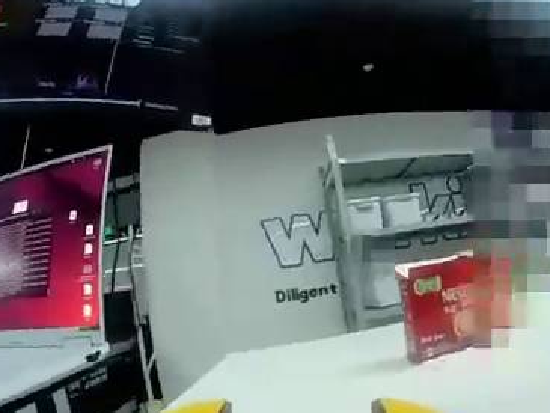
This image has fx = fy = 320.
The spot at pixel (309, 329) has a depth from the camera of 257 cm.
From where the picture was taken, the spot at pixel (235, 314) is about 263 cm away.
Measured point to point, the spot at pixel (309, 329) and the spot at pixel (375, 32) are 251 cm apart.
Of the two, the spot at pixel (449, 376) and the spot at pixel (146, 296), the one nearest the camera is the spot at pixel (449, 376).
Of the spot at pixel (375, 32) and the spot at pixel (422, 302), the one sitting further away is the spot at pixel (375, 32).
The spot at pixel (401, 223) appears at a camera distance of 227 cm.
